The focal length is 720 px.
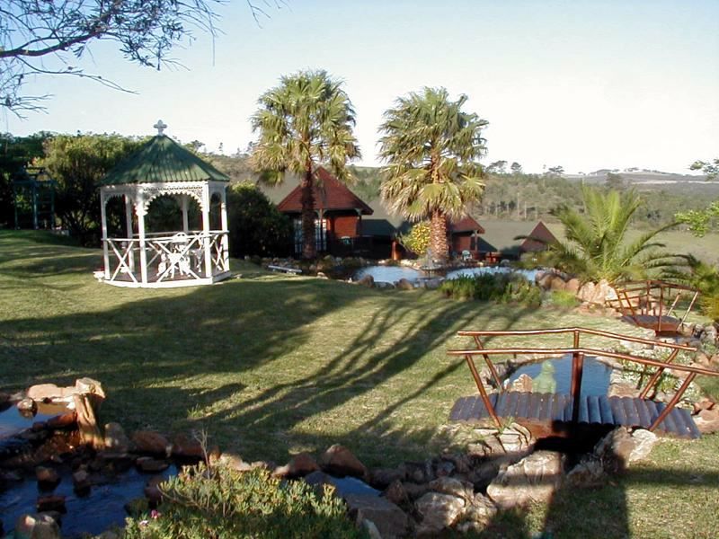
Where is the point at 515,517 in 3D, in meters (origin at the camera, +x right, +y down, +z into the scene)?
(1.08, 1.71, 4.95)

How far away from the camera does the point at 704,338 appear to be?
13.2 meters

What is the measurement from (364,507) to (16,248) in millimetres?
21609

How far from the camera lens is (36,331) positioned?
11.4m

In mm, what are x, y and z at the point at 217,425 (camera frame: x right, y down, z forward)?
(-1463, 1602, 7379)

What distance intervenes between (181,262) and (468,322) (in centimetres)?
718

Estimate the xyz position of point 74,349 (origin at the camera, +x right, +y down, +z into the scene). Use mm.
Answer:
(-4192, 1182, 10555)

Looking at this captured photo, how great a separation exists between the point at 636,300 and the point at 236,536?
15.1 meters

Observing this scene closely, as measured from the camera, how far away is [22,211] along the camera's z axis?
33.2 metres

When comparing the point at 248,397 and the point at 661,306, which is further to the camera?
the point at 661,306

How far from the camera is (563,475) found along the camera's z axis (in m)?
5.41

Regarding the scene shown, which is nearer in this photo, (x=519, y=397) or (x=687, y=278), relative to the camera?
(x=519, y=397)

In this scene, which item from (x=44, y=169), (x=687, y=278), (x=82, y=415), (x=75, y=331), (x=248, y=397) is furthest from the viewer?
(x=44, y=169)

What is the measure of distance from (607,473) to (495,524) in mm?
1285

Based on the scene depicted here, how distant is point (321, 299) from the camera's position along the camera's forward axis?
53.4 feet

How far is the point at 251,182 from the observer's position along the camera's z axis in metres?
32.0

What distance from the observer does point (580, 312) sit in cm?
1642

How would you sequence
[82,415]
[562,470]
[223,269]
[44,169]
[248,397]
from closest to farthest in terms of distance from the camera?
[562,470], [82,415], [248,397], [223,269], [44,169]

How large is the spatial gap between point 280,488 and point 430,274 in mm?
20546

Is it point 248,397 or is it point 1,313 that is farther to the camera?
point 1,313

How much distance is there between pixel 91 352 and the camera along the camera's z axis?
10.5m

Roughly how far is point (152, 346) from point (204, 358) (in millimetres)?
1038

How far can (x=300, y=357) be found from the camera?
11383 mm
